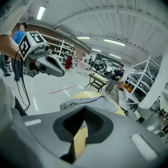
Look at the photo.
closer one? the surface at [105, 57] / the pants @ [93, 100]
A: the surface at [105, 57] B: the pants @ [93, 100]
B: the pants @ [93, 100]
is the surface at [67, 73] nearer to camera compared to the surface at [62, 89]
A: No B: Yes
A: No
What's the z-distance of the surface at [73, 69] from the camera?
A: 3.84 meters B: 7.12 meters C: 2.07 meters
A: 3.84 meters
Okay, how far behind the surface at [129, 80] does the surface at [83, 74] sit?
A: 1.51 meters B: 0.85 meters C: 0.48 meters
A: 1.51 meters
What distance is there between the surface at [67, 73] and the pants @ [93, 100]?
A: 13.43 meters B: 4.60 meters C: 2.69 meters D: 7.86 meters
C: 2.69 meters
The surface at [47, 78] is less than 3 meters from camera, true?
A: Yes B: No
A: Yes
